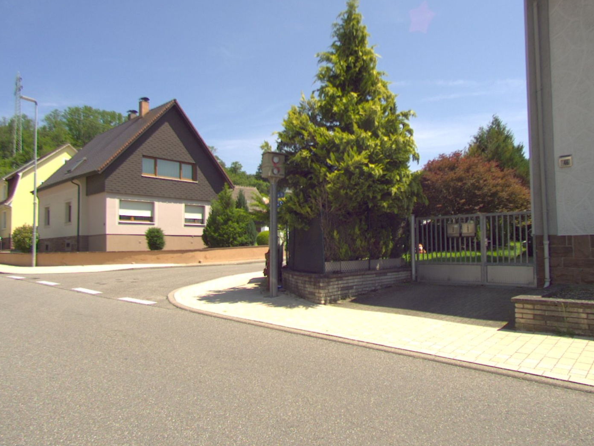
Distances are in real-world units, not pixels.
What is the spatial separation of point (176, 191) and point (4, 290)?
15621 mm

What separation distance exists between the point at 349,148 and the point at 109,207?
20.4 metres

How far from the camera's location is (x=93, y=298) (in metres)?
11.1

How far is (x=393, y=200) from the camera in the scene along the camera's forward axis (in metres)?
9.25

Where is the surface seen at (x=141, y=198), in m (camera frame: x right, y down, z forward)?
(-9.50, -1.46, 26.71)

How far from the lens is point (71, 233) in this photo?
27.9 m

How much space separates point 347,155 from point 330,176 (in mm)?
664

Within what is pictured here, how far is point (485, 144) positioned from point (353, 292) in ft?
54.9

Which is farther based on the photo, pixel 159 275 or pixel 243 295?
pixel 159 275

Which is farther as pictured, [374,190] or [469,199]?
[469,199]

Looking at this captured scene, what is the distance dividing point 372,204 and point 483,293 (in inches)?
125

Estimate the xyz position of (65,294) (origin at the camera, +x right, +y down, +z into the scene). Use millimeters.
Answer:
(-6289, 1904, 11893)

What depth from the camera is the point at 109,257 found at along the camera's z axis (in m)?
21.2

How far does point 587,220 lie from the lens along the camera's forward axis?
26.8ft

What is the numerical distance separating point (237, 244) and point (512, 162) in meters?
16.3

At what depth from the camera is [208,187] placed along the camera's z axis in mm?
30068

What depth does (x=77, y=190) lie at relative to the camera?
27.4 meters

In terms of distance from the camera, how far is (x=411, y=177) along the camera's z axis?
374 inches

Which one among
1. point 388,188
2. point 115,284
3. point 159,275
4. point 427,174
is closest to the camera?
point 388,188

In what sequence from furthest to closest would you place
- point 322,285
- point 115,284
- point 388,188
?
point 115,284 > point 388,188 > point 322,285

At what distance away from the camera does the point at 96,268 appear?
67.8 feet

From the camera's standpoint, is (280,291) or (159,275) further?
(159,275)

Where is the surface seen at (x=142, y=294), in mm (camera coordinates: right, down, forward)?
(-4153, 1893, 11727)
